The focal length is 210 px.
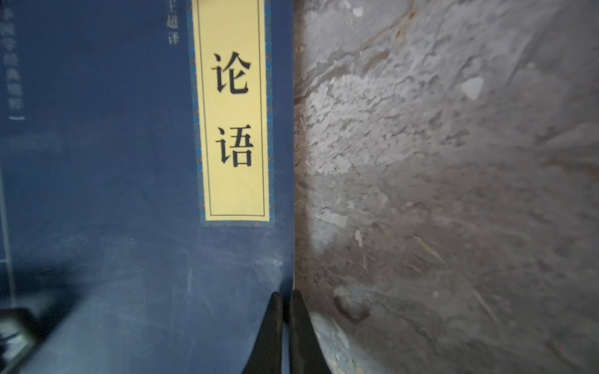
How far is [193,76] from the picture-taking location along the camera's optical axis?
0.087 m

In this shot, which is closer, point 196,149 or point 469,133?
point 469,133

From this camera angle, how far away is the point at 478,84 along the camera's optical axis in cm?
6.4

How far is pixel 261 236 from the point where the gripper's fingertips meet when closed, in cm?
3.1

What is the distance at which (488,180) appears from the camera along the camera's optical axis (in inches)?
2.53

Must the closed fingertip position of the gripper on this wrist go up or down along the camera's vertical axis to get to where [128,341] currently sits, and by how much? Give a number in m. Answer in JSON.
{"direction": "down", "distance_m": 0.024}

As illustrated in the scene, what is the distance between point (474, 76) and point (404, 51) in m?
0.022

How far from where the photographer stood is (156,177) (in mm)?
94

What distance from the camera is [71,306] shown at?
10.7 cm

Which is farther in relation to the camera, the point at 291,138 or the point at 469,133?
the point at 291,138

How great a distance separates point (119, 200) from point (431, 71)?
0.135 m

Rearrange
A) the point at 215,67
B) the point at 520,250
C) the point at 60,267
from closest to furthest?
the point at 520,250 → the point at 215,67 → the point at 60,267

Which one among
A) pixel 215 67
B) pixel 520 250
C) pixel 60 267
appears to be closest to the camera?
pixel 520 250

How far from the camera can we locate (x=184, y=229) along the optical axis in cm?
9.6

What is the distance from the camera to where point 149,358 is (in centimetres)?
10.7

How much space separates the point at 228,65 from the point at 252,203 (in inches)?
2.13

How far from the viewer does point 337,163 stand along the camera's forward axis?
0.087m

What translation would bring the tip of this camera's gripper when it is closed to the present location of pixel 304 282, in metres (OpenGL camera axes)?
(0.007, 0.007, -0.005)

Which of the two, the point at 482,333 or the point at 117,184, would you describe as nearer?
the point at 482,333

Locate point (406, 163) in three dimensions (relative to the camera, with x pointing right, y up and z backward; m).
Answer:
(0.042, 0.007, -0.075)

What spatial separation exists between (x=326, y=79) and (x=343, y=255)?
0.226 ft

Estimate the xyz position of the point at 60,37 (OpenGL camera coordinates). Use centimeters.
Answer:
(-9.9, 6.0, -9.1)

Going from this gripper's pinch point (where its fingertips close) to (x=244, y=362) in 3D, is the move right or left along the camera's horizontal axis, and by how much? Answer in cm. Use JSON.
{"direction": "left", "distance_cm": 2.2}

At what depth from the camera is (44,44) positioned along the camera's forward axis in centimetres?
9.3

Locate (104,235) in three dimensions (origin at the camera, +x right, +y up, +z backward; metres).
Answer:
(-0.087, -0.023, -0.100)

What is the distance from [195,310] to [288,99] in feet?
0.332

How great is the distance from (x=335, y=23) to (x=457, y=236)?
85 mm
